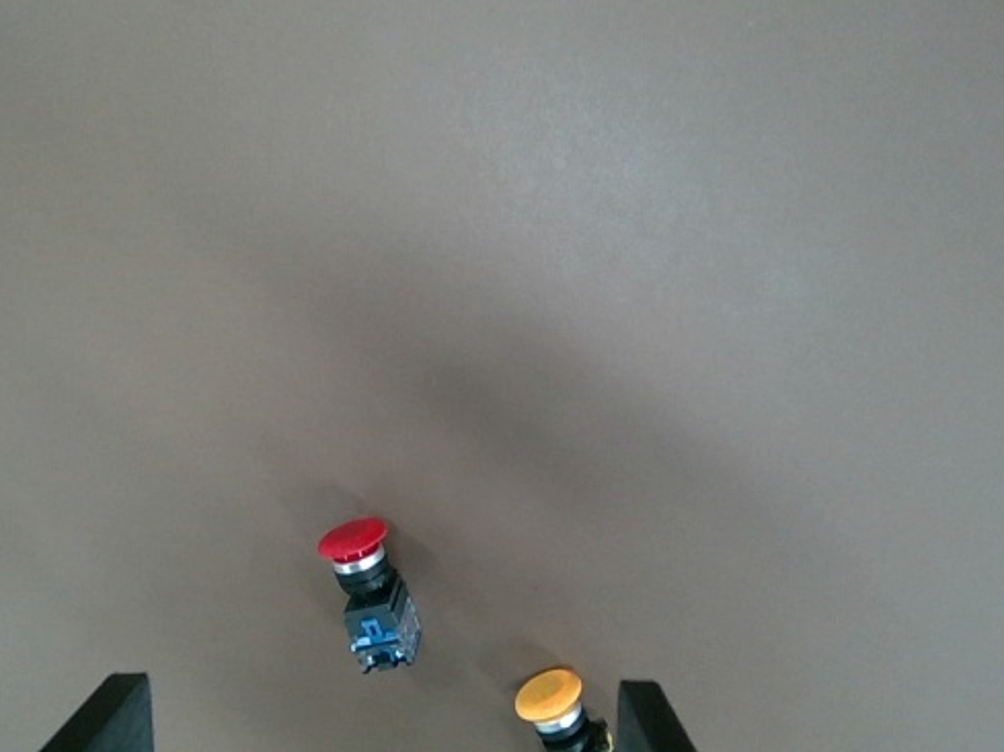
- If the red button @ <350, 541> were slid sideways to the nearer side edge of the photo, which edge would it reach, left or right?
- left
- Turn the photo upside down with a half-turn. Is the red button @ <350, 541> then to the right or left of the orange-yellow button @ <551, 693>?
- right
- Turn the image upside down: which of the red button @ <350, 541> or the orange-yellow button @ <551, 693> would now appear lower?
- the red button
